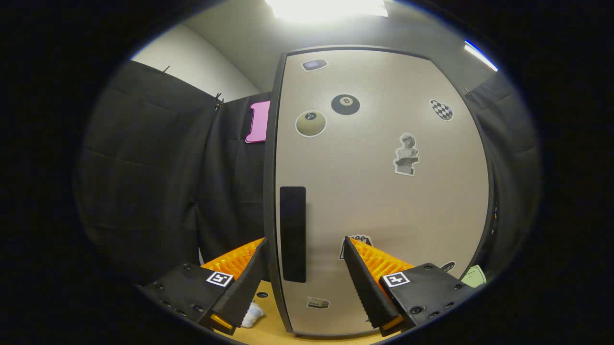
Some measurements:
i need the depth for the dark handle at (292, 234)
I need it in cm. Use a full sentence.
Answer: The range from the camera to the dark handle at (292, 234) is 16.7 centimeters.
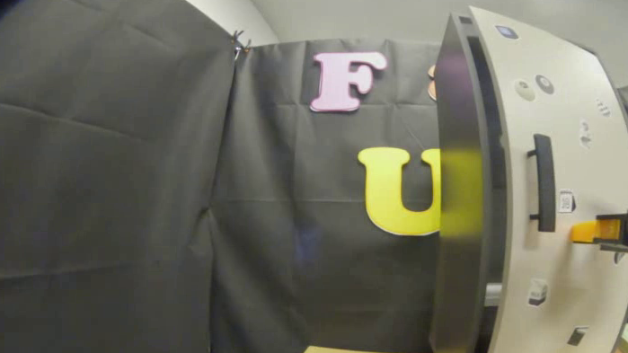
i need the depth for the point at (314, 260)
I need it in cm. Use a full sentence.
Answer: The range from the camera to the point at (314, 260) is 88.3 centimeters.
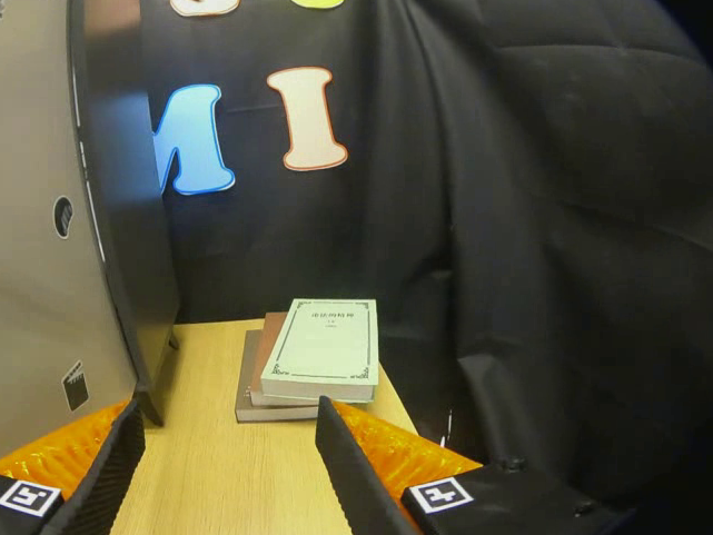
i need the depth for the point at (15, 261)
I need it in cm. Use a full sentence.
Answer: The range from the camera to the point at (15, 261) is 15.6 centimeters.
